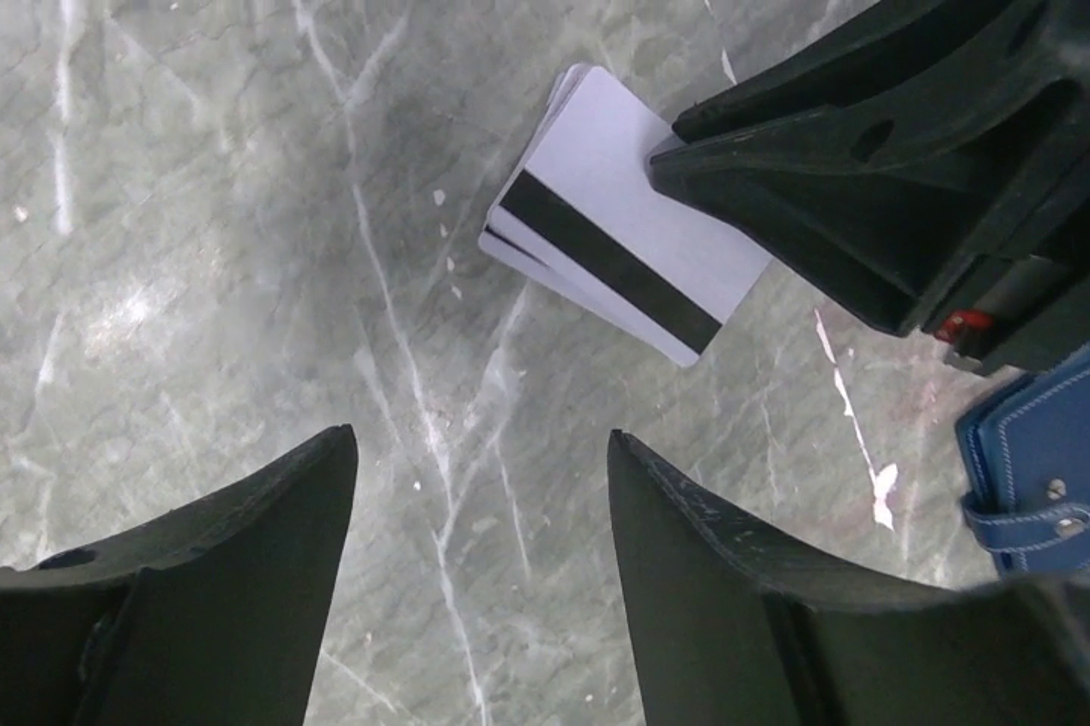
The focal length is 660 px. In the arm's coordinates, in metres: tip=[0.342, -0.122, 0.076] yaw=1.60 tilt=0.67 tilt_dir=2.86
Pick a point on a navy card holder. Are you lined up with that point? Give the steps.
Navy card holder: at (1049, 434)
Where the gripper would land if lowered vertically: (439, 370)
Offset right in the picture: about 0.252 m
Offset up in the picture: about -0.037 m
Picture right, in the arm's axes = (cos(yaw), sin(yaw)) = (cos(1.60), sin(1.60)) = (-0.029, 1.000)
Picture up, in the arm's axes = (-sin(yaw), cos(yaw)) = (-1.000, -0.029)
Move = offset right * picture right + offset up * picture up = 0.252 * (-0.029, 1.000) + (-0.037) * (-1.000, -0.029) = (0.030, 0.253) m
Target = tip + move = (0.342, -0.122) + (0.030, 0.253) = (0.372, 0.131) m
Length of the move = sqrt(0.030^2 + 0.253^2) = 0.255 m
Lined up (within 0.02 m)? 0.255 >= 0.02, so no
